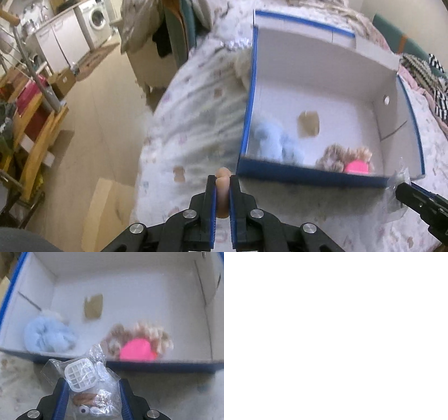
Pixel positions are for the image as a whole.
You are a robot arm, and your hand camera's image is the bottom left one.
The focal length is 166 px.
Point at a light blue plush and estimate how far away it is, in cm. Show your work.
Position in the image: (49, 335)
Edge pixels: (23, 333), (74, 333)
Span in pixels = 74 - 23 = 51 px
Actual span ≈ 8.8 cm
Distance = focal length * actual span / span in pixels = 166 * 8.8 / 51 = 28.6 cm
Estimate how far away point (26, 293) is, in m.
0.296
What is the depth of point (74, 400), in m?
0.119
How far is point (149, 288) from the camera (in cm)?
28.3
